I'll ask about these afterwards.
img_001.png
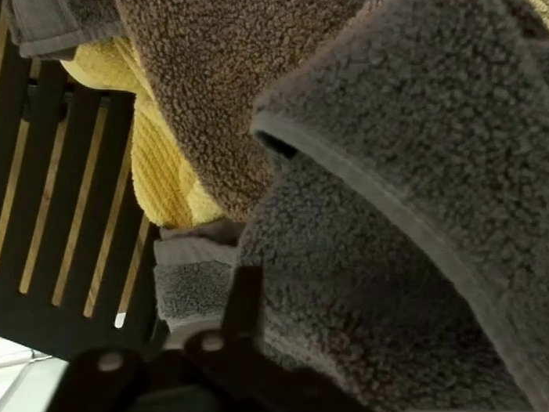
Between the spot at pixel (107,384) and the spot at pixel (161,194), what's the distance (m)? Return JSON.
{"value_m": 0.334}
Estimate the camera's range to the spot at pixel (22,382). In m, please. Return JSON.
{"value_m": 0.915}
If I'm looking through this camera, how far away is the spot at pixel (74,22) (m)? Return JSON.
{"value_m": 0.338}
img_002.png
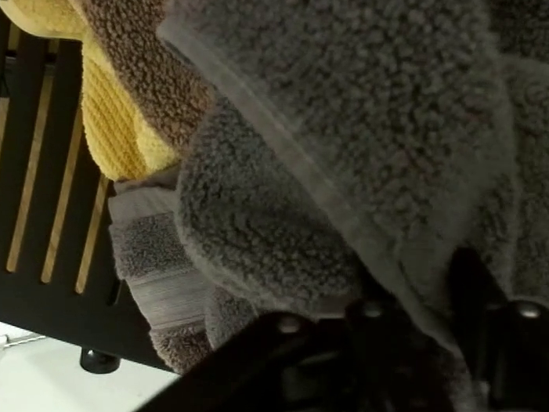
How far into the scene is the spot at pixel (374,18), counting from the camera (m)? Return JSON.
{"value_m": 0.143}
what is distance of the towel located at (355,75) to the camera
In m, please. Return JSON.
{"value_m": 0.145}
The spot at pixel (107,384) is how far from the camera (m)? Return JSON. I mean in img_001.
{"value_m": 0.102}
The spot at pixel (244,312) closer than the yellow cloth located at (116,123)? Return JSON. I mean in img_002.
{"value": true}
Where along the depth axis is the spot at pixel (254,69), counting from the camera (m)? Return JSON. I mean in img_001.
{"value_m": 0.278}
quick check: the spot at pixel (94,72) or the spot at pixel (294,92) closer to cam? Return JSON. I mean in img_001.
{"value": "spot at pixel (294,92)"}
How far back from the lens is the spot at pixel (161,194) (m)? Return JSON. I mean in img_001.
{"value_m": 0.429}
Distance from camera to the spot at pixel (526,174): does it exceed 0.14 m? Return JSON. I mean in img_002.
{"value": true}
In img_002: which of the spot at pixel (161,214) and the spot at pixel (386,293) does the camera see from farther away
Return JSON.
{"value": "spot at pixel (161,214)"}
